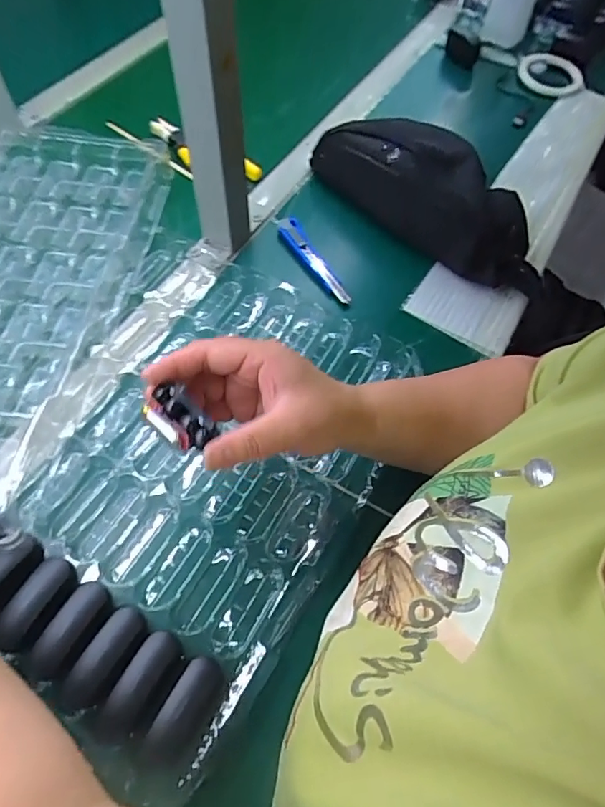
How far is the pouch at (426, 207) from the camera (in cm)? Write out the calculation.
Opposite edges: (326, 131), (540, 284)
Real size parallel to the image plane ≈ 29.7 cm
Apparent size = √((540 - 326)² + (284 - 131)²) = 263 px
Focal length ≈ 520 px
Distance from the camera = focal length × real size / apparent size = 520 × 29.7 / 263 = 58.7 cm
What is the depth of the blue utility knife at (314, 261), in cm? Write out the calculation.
Opposite edges: (282, 219), (344, 307)
Real size parallel to the image plane ≈ 12.0 cm
Apparent size = √((344 - 282)² + (307 - 219)²) = 108 px
Distance from the camera = focal length × real size / apparent size = 520 × 12.0 / 108 = 57.8 cm
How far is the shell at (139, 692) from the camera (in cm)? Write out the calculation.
Opposite edges: (171, 634), (104, 739)
Real size parallel to the image plane ≈ 8.4 cm
Apparent size = √((171 - 104)² + (739 - 634)²) = 125 px
Distance from the camera = focal length × real size / apparent size = 520 × 8.4 / 125 = 34.9 cm
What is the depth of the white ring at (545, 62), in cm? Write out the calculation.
Opposite edges: (516, 66), (584, 86)
Real size parallel to the image plane ≈ 10.7 cm
Apparent size = √((584 - 516)² + (86 - 66)²) = 71 px
Distance from the camera = focal length × real size / apparent size = 520 × 10.7 / 71 = 78.4 cm
